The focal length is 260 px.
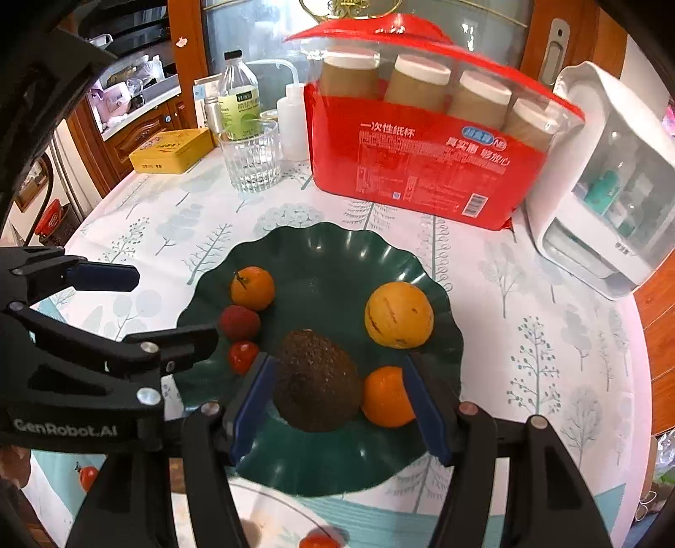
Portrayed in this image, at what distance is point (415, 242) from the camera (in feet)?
0.951

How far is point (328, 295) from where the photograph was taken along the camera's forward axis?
0.238 m

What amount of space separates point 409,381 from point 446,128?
0.765ft

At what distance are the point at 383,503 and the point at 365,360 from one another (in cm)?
12.3

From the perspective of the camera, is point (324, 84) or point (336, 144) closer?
point (324, 84)

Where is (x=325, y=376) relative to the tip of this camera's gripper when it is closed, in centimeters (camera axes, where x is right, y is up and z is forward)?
(-0.9, -1.4, 1.5)

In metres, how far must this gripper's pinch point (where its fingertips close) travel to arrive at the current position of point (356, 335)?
0.089

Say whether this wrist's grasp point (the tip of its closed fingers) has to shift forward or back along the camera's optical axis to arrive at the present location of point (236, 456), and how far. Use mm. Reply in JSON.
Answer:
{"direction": "back", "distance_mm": 68}

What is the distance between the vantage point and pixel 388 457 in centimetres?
15.4

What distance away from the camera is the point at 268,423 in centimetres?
17.6

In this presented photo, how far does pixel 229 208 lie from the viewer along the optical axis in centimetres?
31.2

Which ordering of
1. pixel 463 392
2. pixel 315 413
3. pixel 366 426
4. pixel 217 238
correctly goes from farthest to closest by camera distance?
1. pixel 217 238
2. pixel 463 392
3. pixel 366 426
4. pixel 315 413

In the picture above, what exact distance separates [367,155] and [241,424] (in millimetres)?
274

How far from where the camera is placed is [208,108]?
13.74 inches

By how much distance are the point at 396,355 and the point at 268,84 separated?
0.458 m

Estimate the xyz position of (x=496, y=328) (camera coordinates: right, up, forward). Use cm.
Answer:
(16.5, -4.0, 23.2)

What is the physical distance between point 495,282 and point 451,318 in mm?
105

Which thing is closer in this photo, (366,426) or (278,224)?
(366,426)

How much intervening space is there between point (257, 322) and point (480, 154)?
0.274 meters

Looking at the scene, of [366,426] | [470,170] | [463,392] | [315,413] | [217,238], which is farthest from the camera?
[217,238]

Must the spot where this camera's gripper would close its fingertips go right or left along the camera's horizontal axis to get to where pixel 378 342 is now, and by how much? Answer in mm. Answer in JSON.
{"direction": "right", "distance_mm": 30}

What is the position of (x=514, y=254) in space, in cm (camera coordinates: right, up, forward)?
(23.9, 4.8, 29.0)

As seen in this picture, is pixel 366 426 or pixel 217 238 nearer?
pixel 366 426

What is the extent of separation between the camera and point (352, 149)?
25.3 cm

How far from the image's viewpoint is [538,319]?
0.237m

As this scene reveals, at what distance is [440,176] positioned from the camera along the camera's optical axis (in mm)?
257

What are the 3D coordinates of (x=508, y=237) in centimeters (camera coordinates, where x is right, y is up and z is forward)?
(24.4, 7.5, 30.7)
